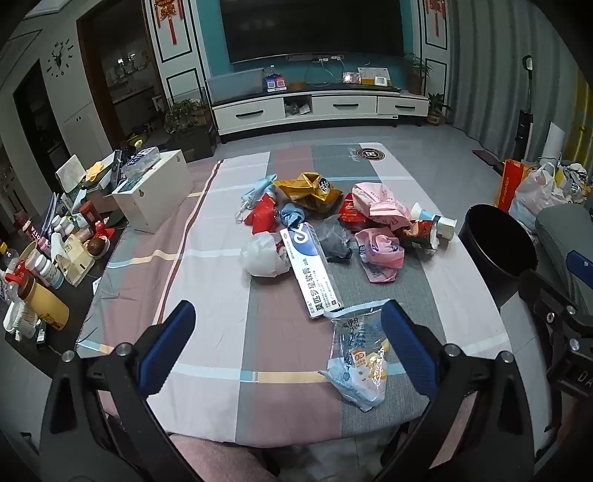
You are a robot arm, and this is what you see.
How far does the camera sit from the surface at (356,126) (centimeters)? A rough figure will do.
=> About 187 cm
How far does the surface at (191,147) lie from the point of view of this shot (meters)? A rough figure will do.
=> About 1.67 m
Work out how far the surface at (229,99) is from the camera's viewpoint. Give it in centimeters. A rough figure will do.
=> About 167 cm
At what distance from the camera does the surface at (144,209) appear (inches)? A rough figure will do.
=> About 17 in
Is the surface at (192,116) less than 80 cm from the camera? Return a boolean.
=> False
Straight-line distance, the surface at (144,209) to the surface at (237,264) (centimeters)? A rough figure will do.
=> About 25 cm
